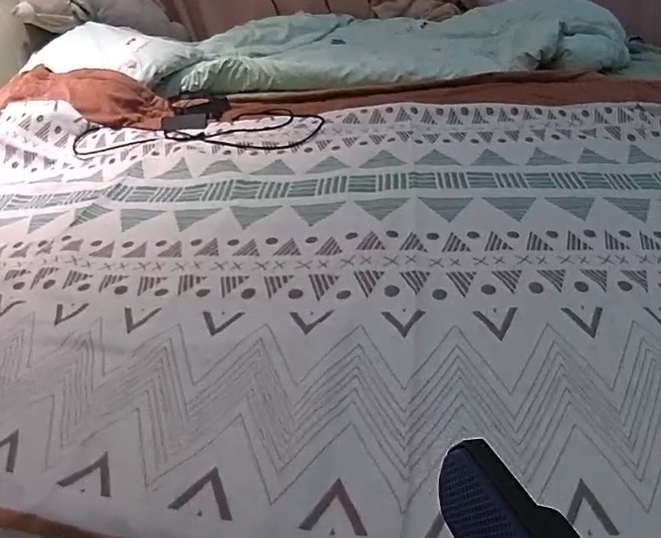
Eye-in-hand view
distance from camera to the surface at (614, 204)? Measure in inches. It's roughly 25.7 in from the lens.
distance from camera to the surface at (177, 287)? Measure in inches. It's roughly 22.0 in from the lens.
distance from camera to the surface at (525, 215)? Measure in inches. It's roughly 25.2 in from the lens.
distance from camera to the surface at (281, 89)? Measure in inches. It's roughly 50.5 in from the lens.
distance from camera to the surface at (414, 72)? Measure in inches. It's roughly 47.2 in from the lens.
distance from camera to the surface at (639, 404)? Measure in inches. It's roughly 14.6 in from the lens.
